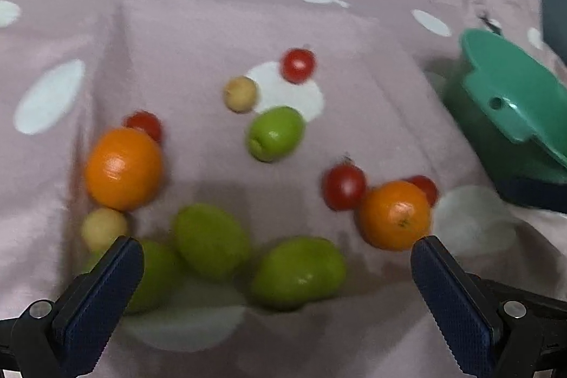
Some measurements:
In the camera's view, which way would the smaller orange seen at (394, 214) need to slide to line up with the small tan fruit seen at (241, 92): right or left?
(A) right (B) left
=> (B)
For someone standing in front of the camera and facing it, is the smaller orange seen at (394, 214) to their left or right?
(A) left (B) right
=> (A)
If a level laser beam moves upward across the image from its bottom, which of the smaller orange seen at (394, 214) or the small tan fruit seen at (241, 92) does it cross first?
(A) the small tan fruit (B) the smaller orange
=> (B)
